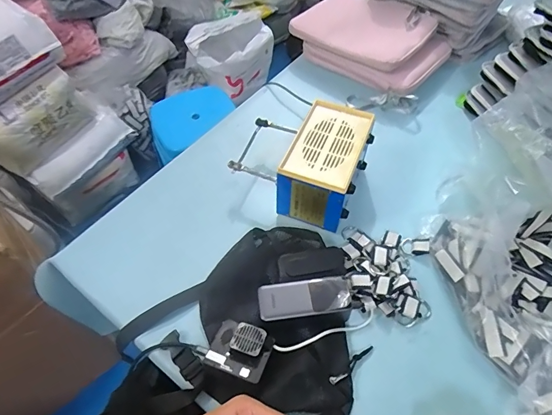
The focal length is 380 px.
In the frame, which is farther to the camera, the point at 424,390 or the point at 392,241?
the point at 392,241

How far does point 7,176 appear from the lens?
1.58 metres

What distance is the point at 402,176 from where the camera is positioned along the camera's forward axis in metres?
0.73

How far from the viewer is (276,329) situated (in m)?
0.54

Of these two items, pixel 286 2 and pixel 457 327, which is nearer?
pixel 457 327

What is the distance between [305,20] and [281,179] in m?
0.49

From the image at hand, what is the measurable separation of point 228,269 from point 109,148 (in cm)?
100.3

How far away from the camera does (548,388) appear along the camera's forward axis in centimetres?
49.1

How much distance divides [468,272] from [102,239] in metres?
0.61

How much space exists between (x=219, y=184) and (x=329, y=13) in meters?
0.49

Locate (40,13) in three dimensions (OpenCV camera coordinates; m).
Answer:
(-0.816, -0.671, 1.326)

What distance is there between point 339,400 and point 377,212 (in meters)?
0.32

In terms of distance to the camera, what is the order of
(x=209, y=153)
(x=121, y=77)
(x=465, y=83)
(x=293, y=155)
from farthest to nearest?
1. (x=121, y=77)
2. (x=465, y=83)
3. (x=209, y=153)
4. (x=293, y=155)

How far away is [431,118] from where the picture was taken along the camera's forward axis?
82.3 cm

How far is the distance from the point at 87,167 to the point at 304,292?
108.7 centimetres

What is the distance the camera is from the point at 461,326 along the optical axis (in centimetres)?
56.0

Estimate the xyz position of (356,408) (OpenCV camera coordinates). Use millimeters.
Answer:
(104, 259, 499)

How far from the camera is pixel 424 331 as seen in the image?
1.861 ft

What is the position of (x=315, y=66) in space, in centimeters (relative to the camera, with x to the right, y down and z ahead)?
(9.4, -33.4, 91.2)

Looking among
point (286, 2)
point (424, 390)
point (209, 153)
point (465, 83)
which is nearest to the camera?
point (424, 390)

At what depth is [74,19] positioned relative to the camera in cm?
137.5

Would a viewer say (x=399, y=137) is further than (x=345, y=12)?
No

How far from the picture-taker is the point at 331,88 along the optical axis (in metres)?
0.91
